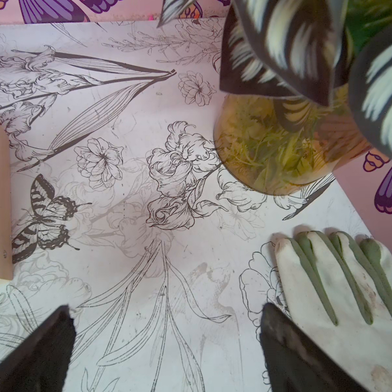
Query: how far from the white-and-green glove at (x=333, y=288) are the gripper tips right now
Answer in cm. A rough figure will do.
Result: 22 cm
